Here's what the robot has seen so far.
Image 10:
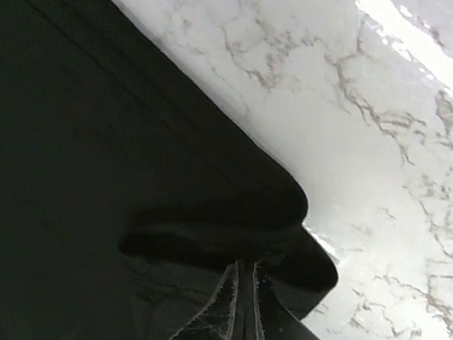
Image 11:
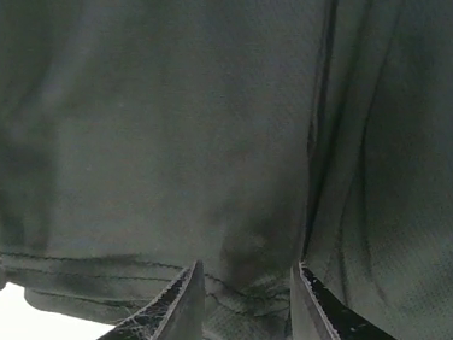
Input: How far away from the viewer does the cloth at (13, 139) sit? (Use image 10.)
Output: 149 mm
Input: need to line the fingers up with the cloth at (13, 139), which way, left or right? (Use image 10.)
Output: left
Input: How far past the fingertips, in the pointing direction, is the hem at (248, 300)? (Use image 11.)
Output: 5 mm
